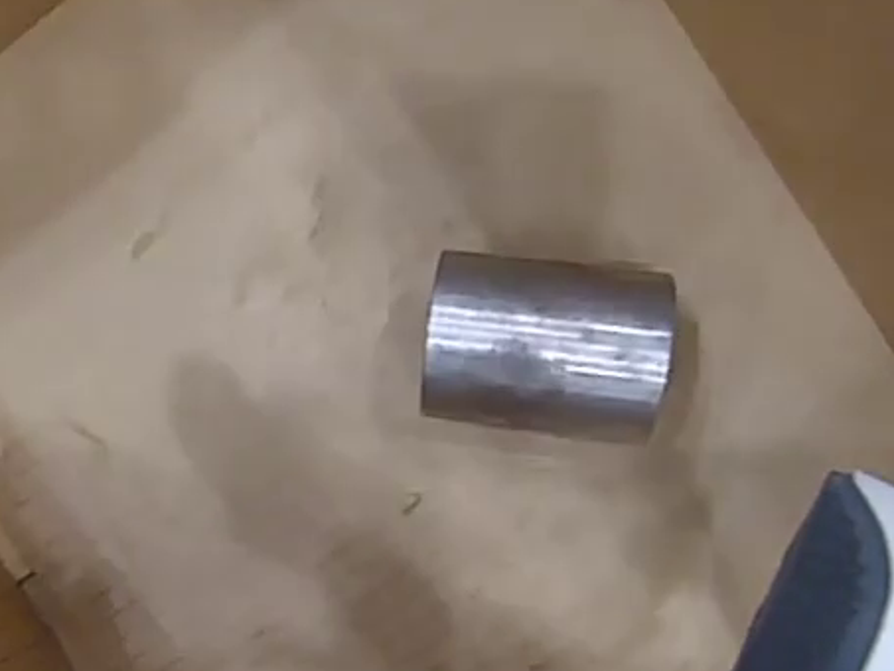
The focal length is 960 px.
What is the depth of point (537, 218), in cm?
22.9
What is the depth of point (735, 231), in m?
0.223
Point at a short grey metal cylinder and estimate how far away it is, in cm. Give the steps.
Position in the image: (549, 360)
Endpoints: (550, 436), (565, 261)
Span in the image = sqrt((565 - 550)^2 + (436 - 261)^2) = 176 px
Physical span ≈ 3.8 cm
Depth = focal length * physical span / span in the image = 960 * 3.8 / 176 = 20.7 cm
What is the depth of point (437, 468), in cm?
24.1
